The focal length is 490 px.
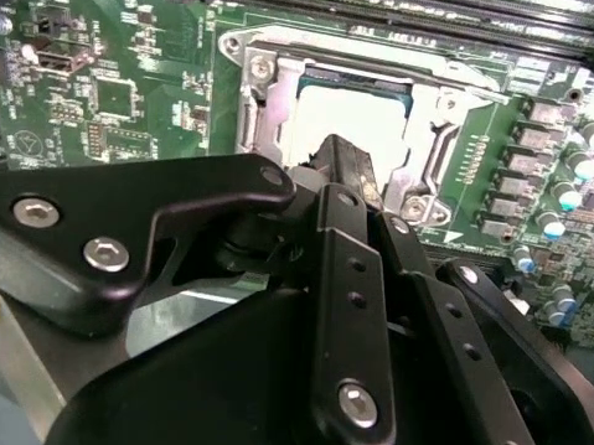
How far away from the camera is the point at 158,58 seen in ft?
0.604

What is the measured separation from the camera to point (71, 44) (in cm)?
18.4

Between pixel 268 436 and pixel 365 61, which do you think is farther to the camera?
pixel 365 61

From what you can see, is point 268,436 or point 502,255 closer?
point 268,436

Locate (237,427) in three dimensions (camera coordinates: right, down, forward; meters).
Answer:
(-0.008, 0.026, 0.064)

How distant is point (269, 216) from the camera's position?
0.364 ft

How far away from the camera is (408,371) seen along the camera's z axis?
8.7 cm

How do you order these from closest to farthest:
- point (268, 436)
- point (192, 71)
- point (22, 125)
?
point (268, 436)
point (192, 71)
point (22, 125)

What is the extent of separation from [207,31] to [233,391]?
144 millimetres

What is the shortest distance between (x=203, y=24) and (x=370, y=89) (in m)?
0.065

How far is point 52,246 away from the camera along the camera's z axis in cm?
7.1

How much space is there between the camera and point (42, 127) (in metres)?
0.207

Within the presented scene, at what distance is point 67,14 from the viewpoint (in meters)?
0.178

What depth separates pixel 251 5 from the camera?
6.57 inches

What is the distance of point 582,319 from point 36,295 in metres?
0.245

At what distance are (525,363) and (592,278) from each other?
5.84 inches

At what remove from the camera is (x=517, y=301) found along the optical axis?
21.3 cm

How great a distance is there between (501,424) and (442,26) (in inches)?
5.31

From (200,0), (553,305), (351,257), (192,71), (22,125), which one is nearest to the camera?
(351,257)

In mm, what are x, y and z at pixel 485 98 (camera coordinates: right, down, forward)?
(70, -46, 178)

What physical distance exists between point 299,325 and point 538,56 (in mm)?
139

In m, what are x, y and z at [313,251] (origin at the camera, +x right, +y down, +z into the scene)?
(0.003, 0.006, 0.102)

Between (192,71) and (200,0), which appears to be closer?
(200,0)
